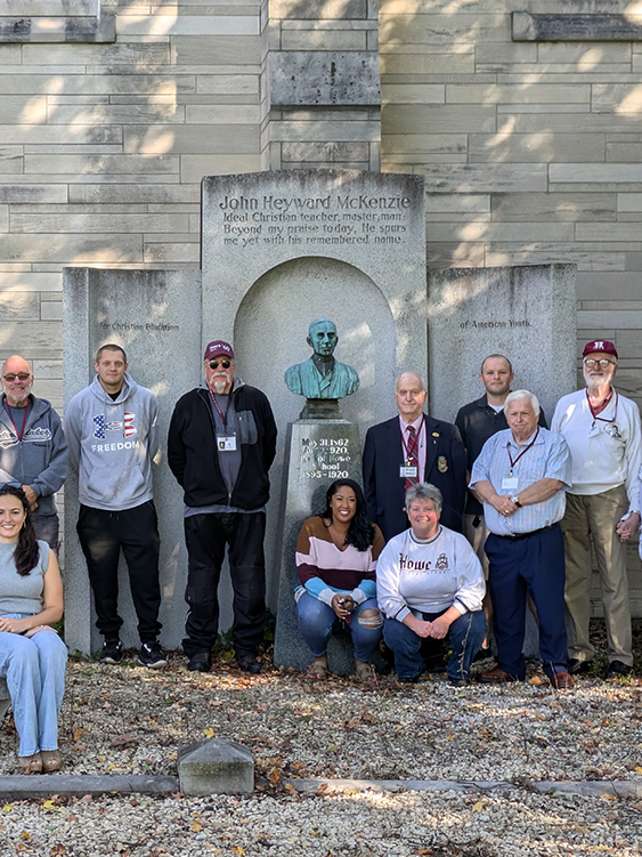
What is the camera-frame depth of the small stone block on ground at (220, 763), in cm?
430.9
